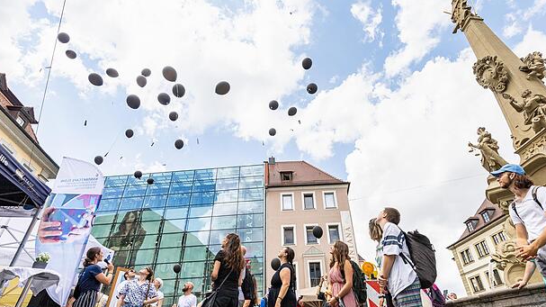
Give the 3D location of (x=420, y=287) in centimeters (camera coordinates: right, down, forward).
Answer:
(147, 134, 297)

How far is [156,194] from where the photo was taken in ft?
93.7

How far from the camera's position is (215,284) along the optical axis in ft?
12.5

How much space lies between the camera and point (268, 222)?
2554 centimetres

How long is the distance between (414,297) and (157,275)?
24.8 meters

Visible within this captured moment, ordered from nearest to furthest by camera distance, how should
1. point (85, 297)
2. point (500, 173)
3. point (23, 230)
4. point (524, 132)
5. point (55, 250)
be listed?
point (500, 173), point (85, 297), point (55, 250), point (524, 132), point (23, 230)

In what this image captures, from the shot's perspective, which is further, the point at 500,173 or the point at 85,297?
the point at 85,297

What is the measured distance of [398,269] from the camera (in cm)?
306

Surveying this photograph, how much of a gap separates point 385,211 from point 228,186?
2553 cm

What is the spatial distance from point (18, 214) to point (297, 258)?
1992cm

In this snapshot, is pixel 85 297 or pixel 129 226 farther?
pixel 129 226

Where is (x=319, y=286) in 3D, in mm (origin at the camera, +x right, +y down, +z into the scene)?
(950, 2673, 6102)

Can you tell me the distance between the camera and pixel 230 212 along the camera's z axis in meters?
26.3

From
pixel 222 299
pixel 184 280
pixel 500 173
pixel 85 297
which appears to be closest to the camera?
pixel 500 173

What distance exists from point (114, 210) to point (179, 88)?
2359cm

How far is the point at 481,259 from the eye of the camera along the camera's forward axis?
32.6 metres

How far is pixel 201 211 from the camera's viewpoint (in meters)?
26.7

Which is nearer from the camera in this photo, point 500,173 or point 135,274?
point 500,173

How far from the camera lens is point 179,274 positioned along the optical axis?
78.0 ft

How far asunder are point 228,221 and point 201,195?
3.91 meters

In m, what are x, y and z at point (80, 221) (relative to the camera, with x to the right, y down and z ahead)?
(-3.50, 1.23, 5.78)

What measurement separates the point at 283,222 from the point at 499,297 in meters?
22.6

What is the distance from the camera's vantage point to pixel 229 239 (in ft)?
13.3
